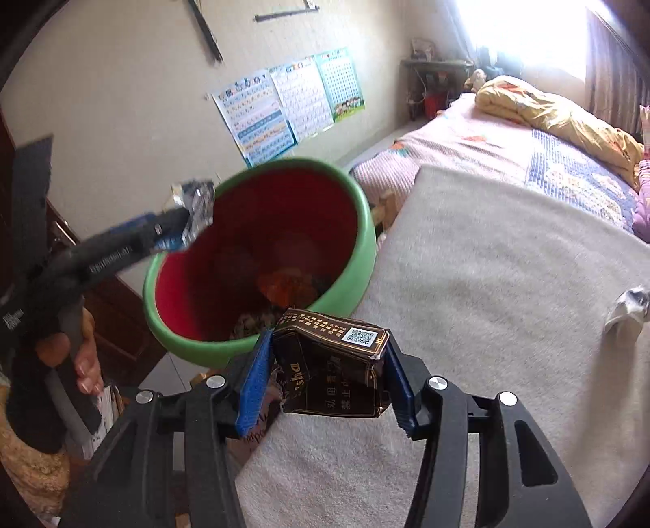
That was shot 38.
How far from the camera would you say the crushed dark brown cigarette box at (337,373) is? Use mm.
96 mm
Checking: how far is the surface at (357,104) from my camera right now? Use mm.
1652 mm
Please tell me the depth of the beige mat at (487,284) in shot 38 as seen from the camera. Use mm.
174 mm
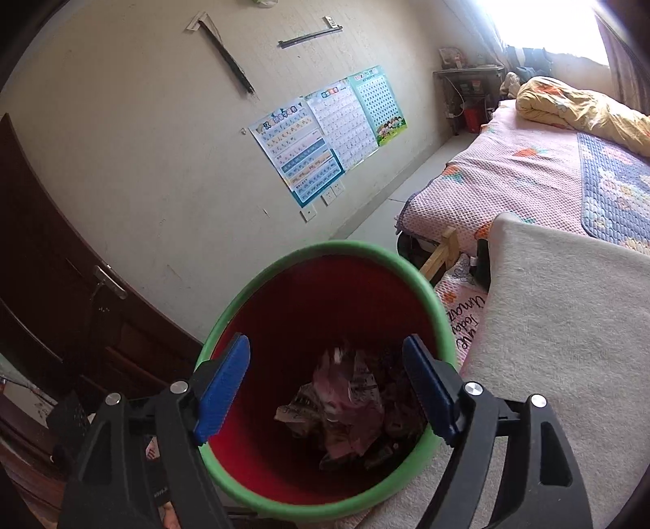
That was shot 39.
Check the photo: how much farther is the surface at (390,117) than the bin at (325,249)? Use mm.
1310 mm
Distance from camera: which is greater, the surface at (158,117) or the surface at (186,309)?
the surface at (186,309)
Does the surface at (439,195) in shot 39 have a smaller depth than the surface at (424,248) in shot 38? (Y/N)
N
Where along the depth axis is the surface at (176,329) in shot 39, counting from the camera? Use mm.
1071 mm
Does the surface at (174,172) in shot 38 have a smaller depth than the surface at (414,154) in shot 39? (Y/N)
Y
